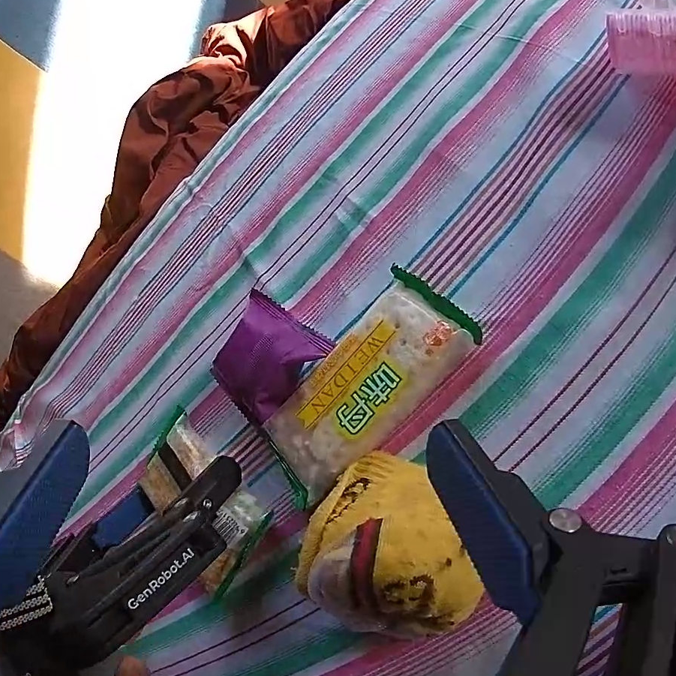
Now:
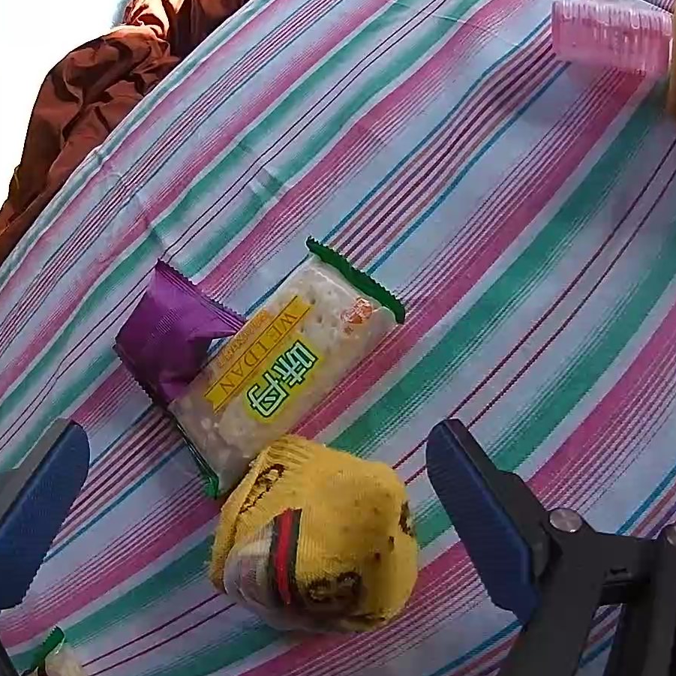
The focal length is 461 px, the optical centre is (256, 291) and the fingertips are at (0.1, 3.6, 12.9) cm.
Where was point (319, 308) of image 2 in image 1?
[403, 332]
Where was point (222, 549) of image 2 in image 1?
[308, 556]
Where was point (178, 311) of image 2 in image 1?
[272, 336]
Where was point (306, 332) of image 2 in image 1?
[391, 354]
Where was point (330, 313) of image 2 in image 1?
[413, 336]
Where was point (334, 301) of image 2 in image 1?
[417, 324]
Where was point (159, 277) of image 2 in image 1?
[253, 305]
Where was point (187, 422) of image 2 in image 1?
[280, 439]
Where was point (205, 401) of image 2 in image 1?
[298, 419]
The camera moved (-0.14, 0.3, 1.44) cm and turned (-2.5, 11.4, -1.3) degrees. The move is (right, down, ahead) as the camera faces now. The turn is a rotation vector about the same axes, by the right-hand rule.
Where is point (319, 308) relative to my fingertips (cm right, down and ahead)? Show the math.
Match in image 1: (403, 332)
Lens distortion: too large to triangulate
Depth by eye ≈ 18.2 cm
Right of the camera = (x - centre x) * depth / focal length = (319 - 256) * 18.2 / 461 = 2.5 cm
Down from the camera = (y - centre y) * depth / focal length = (308 - 291) * 18.2 / 461 = 0.7 cm
Offset = (right, down, depth) - fingertips = (2.5, 0.7, 18.2) - (0.1, 3.6, 12.9) = (2.4, -2.9, 5.3) cm
Would closing now pinch that exact spot? no
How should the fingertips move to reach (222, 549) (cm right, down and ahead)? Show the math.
Match in image 1: (308, 556)
Lens distortion: too large to triangulate
Depth by eye ≈ 14.0 cm
Right of the camera ≈ -1.2 cm
Down from the camera ≈ 8.8 cm
Offset = (right, down, depth) - fingertips = (-1.2, 8.8, 14.0) - (0.1, 3.6, 12.9) = (-1.3, 5.2, 1.1) cm
Would closing now pinch that exact spot? no
